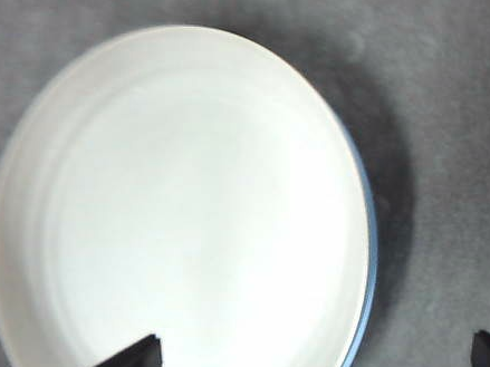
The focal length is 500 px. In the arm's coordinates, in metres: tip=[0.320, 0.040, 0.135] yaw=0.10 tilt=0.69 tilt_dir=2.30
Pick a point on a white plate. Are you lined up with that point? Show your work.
White plate: pixel (182, 199)
Going straight down, the gripper lands at: (424, 335)
Gap right in the image ≈ -0.126 m
Gap up in the image ≈ 0.068 m
Image right, in the arm's axes = (cos(yaw), sin(yaw)) = (cos(0.10), sin(0.10)) = (0.995, 0.100)
Image up, in the arm's axes = (-sin(yaw), cos(yaw)) = (-0.100, 0.995)
Move = gap right × image right + gap up × image up = -0.126 × (0.995, 0.100) + 0.068 × (-0.100, 0.995) = (-0.132, 0.055) m
Target = tip + move = (0.320, 0.040) + (-0.132, 0.055) = (0.188, 0.095) m
Distance to move = √((-0.132)² + 0.055²) = 0.143 m
Lined up (within 0.02 m)? 0.143 ≥ 0.02, so no
